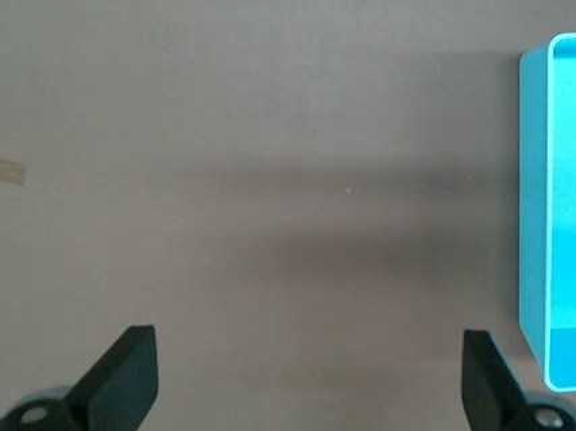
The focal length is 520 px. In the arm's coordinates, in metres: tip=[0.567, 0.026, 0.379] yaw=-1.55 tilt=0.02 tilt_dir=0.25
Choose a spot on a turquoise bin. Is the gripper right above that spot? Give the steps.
Turquoise bin: pixel (532, 205)
Spot straight below the gripper: (336, 173)
Offset right in the image ≈ 0.188 m
Offset up in the image ≈ -0.028 m
Image right, in the arm's axes = (cos(yaw), sin(yaw)) = (cos(-1.55), sin(-1.55)) = (0.021, -1.000)
Image up, in the arm's axes = (-sin(yaw), cos(yaw)) = (1.000, 0.021)
Move = offset right · image right + offset up · image up = 0.188 · (0.021, -1.000) + (-0.028) · (1.000, 0.021) = (-0.024, -0.189) m
New position = tip + move = (0.567, 0.026) + (-0.024, -0.189) = (0.543, -0.163) m
Length of the move = √((-0.024)² + (-0.189)²) = 0.191 m
Lined up (within 0.02 m)? 0.191 ≥ 0.02, so no
